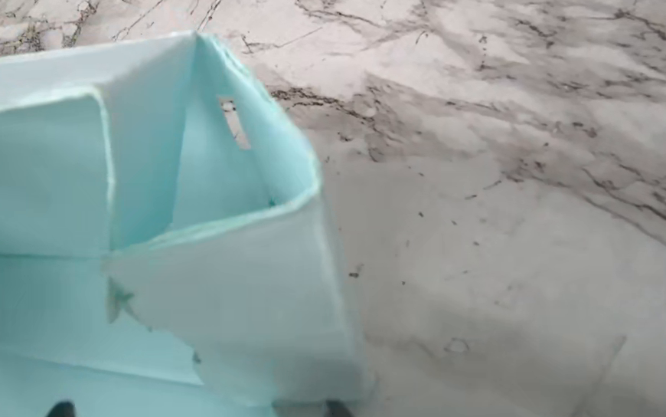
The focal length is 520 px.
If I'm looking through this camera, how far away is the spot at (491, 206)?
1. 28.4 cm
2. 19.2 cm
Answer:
2
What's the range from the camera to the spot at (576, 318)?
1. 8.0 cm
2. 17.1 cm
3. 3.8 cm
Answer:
2
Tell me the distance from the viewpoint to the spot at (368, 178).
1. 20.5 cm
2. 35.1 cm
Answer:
1
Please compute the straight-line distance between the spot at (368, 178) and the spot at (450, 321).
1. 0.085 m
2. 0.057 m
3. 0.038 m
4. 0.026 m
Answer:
2
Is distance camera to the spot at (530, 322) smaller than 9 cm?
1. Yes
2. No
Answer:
2
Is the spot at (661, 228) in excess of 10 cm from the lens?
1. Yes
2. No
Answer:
1
